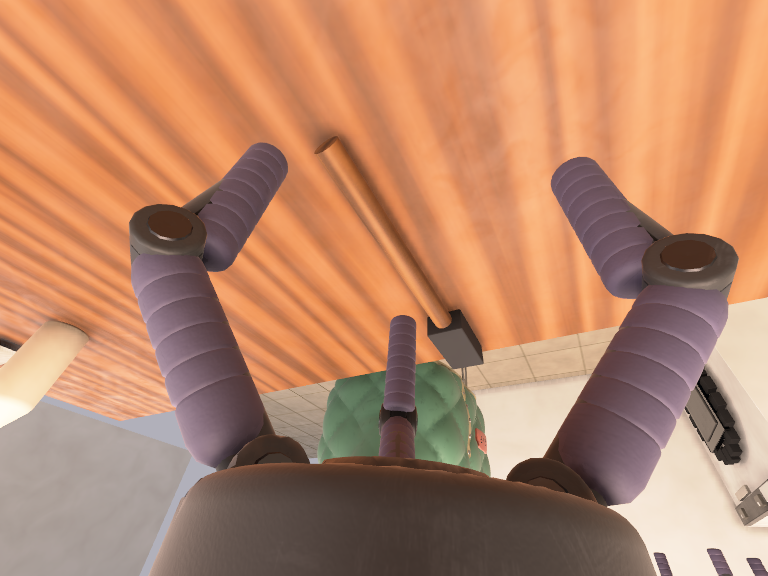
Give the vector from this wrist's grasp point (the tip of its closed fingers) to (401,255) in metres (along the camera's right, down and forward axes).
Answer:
(0.006, -0.010, 0.176)

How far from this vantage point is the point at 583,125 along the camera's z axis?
8.89 inches

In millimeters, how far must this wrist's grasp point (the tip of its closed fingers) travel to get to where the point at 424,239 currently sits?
190

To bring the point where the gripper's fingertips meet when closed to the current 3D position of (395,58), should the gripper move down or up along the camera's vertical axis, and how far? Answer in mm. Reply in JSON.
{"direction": "up", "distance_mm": 127}

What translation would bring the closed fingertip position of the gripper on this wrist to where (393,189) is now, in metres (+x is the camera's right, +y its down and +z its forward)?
(-0.003, -0.064, 0.148)

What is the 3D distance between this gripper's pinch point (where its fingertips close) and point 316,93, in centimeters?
16.2

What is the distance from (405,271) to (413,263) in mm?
11

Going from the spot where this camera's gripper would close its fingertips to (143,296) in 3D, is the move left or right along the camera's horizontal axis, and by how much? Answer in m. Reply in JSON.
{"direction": "left", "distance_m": 0.058}

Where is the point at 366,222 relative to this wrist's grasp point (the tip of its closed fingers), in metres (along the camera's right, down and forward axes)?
(-0.026, -0.036, 0.150)

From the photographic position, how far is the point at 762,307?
1.28m

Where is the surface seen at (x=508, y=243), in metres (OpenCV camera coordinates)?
(0.121, -0.043, 0.309)

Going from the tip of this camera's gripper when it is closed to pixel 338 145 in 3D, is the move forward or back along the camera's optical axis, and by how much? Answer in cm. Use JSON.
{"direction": "forward", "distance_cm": 10.8}

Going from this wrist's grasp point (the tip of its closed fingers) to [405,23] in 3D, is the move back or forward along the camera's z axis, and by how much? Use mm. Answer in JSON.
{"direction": "forward", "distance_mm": 64}

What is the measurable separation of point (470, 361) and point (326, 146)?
0.32 metres

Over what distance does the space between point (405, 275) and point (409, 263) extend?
0.01 metres

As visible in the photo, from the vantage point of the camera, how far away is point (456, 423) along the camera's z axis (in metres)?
0.66

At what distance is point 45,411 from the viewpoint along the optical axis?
12.137 ft

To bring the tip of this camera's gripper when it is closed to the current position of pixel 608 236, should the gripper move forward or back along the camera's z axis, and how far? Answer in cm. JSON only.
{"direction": "back", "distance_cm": 5.2}

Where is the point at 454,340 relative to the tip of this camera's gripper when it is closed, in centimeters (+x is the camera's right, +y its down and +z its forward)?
(7.5, 8.5, 26.1)

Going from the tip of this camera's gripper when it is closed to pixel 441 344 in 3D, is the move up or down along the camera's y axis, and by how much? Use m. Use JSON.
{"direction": "down", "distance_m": 0.092}
